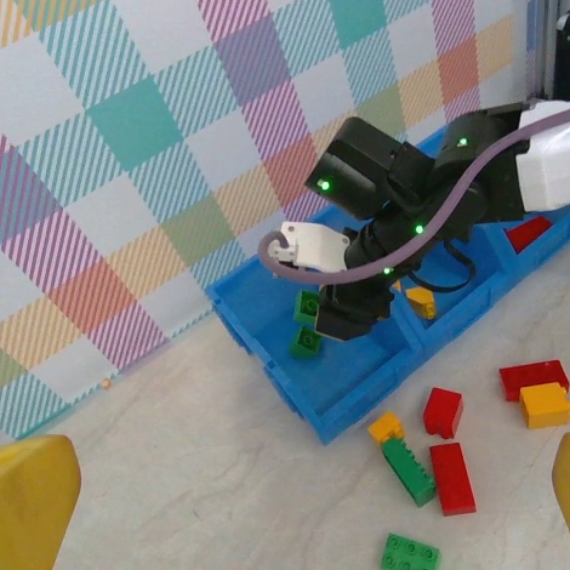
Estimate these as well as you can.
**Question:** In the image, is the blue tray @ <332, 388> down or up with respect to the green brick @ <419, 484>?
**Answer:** Up.

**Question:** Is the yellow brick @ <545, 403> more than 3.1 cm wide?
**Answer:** Yes.

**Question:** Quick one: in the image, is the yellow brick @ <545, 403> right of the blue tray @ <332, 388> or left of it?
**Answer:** Right.

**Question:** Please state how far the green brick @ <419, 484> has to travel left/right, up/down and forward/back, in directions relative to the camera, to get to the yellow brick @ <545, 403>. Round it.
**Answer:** 13 cm to the right; 7 cm up; 2 cm forward.

